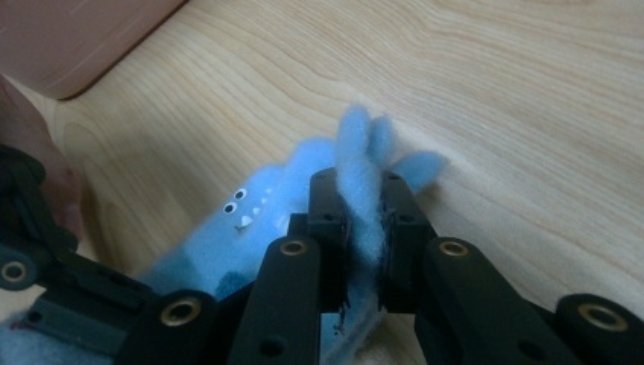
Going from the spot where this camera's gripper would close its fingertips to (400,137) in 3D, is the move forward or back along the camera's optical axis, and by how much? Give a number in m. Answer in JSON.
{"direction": "forward", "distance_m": 0.029}

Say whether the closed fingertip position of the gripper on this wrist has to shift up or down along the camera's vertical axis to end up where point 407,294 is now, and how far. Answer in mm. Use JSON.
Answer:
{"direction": "down", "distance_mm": 20}

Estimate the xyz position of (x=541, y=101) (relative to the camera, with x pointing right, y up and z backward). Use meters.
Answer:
(0.087, 0.032, -0.130)

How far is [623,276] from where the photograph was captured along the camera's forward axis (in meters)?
0.099

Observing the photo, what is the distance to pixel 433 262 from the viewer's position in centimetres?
6.6

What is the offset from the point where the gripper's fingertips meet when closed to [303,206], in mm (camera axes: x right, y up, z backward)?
(-15, -2, -3)

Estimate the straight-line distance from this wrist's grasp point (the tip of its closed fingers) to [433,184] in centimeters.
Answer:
3.6

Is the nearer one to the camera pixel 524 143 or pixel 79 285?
pixel 79 285

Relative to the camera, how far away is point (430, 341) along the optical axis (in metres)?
0.065

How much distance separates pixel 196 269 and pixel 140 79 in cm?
16.3

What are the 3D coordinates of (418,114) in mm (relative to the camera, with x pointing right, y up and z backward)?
(42, 29, -144)

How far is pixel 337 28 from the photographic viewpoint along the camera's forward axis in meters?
0.182

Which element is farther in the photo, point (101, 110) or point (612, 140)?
point (101, 110)

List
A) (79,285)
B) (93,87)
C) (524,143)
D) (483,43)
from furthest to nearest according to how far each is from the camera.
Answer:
1. (93,87)
2. (483,43)
3. (524,143)
4. (79,285)

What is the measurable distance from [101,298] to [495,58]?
167 mm

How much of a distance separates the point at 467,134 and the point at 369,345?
0.089 meters

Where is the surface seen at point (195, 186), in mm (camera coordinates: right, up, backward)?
(-63, -2, -165)

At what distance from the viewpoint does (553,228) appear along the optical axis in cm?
11.0

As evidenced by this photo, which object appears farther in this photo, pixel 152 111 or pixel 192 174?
pixel 152 111

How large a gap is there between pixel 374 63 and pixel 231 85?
0.081 m

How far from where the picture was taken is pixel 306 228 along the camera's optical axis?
0.273 feet

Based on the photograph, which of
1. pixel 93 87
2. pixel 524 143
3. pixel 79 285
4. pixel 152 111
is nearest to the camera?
pixel 79 285

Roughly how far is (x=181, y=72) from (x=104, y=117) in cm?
5.9

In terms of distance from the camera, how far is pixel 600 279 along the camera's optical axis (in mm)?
101

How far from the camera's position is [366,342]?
0.369ft

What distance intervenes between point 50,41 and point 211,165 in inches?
5.44

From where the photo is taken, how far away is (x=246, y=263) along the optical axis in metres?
0.110
